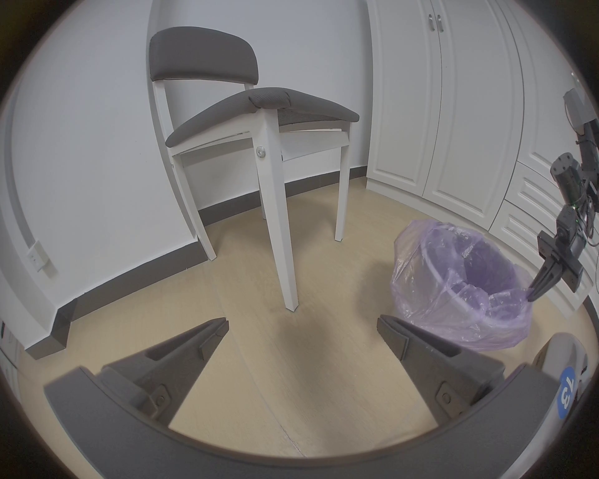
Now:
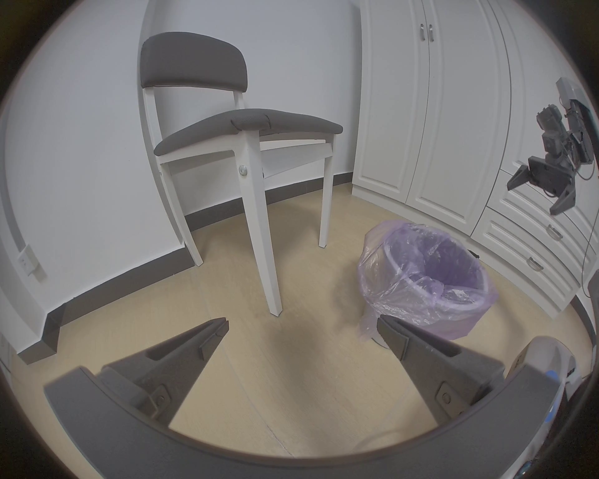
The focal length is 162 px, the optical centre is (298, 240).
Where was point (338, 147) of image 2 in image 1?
[353, 139]
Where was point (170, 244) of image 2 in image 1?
[183, 238]
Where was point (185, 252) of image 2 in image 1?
[198, 246]
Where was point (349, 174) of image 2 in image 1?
[363, 168]
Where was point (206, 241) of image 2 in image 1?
[219, 235]
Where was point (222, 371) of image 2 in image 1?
[234, 367]
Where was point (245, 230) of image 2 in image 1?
[259, 224]
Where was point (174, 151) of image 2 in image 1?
[187, 140]
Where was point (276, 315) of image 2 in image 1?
[292, 310]
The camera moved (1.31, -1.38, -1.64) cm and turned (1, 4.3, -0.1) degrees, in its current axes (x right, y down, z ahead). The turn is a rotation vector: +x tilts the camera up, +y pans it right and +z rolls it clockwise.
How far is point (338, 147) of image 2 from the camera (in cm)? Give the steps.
Match in image 1: (353, 139)
Lens distortion: too large to triangulate
Depth by eye ≈ 109.7 cm
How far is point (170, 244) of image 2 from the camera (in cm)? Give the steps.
Match in image 1: (183, 238)
Lens distortion: too large to triangulate
Depth by eye ≈ 46.4 cm
